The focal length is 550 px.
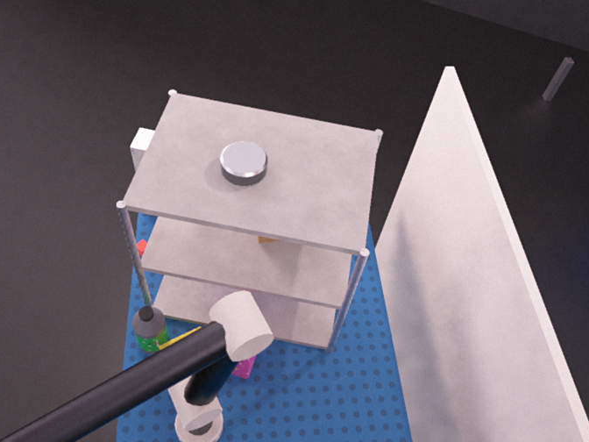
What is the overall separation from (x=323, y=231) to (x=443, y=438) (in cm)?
75.3

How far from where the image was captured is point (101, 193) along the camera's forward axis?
8.411 feet

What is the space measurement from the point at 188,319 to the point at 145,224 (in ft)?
1.008

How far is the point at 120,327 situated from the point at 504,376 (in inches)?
62.10

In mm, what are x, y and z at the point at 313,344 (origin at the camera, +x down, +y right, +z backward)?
(285, 44, -1273)

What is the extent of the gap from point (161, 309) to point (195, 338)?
0.490 m

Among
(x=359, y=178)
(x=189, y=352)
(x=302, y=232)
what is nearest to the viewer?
(x=189, y=352)

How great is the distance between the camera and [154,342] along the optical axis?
1.193 m

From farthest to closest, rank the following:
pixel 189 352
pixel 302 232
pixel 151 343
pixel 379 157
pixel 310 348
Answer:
1. pixel 379 157
2. pixel 310 348
3. pixel 151 343
4. pixel 302 232
5. pixel 189 352

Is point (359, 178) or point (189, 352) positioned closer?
point (189, 352)

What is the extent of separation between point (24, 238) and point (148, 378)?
1.849 m

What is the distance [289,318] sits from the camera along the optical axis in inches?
51.37

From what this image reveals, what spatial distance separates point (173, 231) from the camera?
117.2cm

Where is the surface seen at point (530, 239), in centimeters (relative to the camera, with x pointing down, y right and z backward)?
(9.1, 113.6, -263.2)

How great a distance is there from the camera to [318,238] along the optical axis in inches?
37.13

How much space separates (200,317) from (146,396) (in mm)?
471

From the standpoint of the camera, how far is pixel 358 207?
0.990 metres

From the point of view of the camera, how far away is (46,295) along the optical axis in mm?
2245

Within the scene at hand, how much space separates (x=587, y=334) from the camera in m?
2.362

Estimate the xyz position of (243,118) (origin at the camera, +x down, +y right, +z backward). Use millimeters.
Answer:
(-203, -102, -1093)

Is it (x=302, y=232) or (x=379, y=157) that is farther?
(x=379, y=157)

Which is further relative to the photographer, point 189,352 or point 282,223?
point 282,223

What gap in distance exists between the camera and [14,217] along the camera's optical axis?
2.447m
